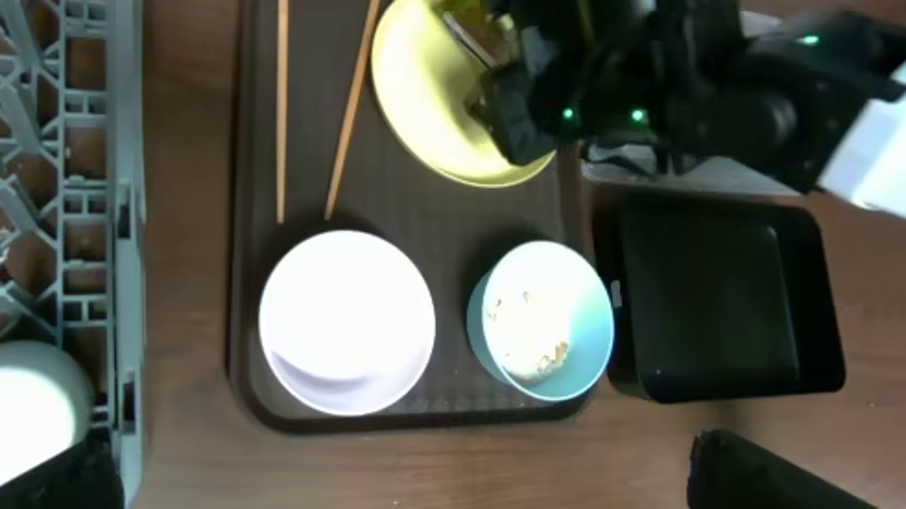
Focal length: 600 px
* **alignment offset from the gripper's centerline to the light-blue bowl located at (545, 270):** 12.1 centimetres right and 15.4 centimetres down
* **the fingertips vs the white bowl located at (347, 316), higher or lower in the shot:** lower
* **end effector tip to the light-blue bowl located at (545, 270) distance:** 41.3 centimetres
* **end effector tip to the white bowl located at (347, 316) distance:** 33.7 centimetres
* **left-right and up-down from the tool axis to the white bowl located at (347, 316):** 3.4 centimetres left and 15.6 centimetres down
